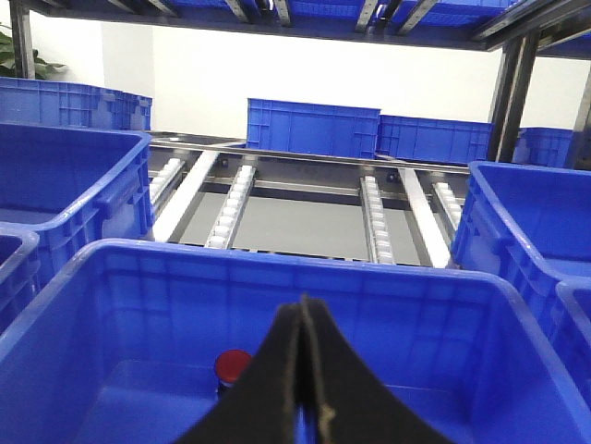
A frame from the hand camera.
Question: Is a 10 cm forward movement of the gripper going to undershoot the dark red button with the fingertips? Format: JSON
Answer: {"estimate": true}

Question: What vertical direction in the picture is the dark red button from the blue box at (19, 259), up or down? Format: JSON
Answer: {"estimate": "down"}

Question: I need the dark red button at the blue box at (19, 259). Do I move it left or right in the picture? Format: JSON
Answer: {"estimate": "left"}

